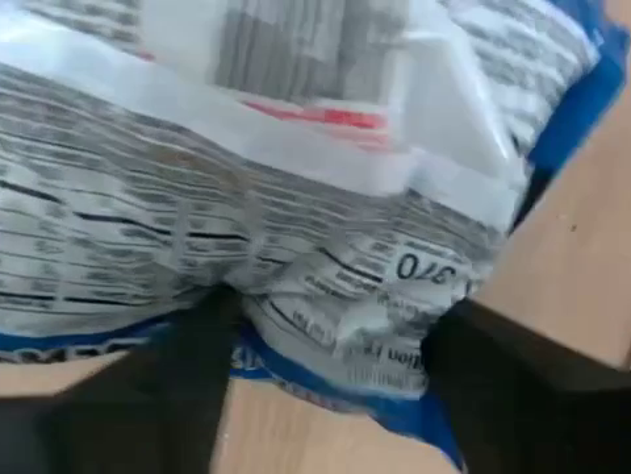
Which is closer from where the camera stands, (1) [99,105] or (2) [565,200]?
(1) [99,105]

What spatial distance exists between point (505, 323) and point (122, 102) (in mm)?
80

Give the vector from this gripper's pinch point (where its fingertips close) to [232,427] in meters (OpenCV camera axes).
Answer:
(-0.026, 0.037, 0.013)

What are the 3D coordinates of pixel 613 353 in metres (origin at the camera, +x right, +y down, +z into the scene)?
(0.087, 0.034, 0.131)

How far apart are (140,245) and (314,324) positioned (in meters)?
0.038

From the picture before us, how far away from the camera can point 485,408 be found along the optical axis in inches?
3.07

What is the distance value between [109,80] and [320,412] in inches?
4.03

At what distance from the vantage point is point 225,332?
0.090 meters

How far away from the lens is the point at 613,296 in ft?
0.420

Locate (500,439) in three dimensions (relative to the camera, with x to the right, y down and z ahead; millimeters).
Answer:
(31, 34, 74)

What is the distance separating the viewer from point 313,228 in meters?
0.081

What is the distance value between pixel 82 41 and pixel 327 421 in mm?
113

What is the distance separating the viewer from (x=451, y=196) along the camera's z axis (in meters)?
0.080

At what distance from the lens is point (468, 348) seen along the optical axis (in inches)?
3.26

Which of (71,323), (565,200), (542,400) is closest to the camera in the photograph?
(542,400)

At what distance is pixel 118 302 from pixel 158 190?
27 millimetres

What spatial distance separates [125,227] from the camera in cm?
7.8

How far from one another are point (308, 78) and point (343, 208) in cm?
2.4

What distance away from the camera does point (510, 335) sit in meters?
0.079

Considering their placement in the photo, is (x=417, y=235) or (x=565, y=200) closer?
(x=417, y=235)

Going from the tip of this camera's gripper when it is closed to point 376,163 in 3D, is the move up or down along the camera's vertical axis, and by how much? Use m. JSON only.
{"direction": "up", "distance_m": 0.032}

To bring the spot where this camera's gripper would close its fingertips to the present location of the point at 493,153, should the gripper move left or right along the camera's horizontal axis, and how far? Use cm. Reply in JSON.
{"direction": "right", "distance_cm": 3.0}

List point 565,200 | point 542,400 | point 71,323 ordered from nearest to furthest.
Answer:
point 542,400, point 71,323, point 565,200

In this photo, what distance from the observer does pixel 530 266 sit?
0.123 metres

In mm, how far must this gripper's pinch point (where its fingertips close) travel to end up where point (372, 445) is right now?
50

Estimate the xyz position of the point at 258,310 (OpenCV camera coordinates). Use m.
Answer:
(-0.013, 0.016, 0.093)

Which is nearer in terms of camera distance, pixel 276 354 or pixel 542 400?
pixel 542 400
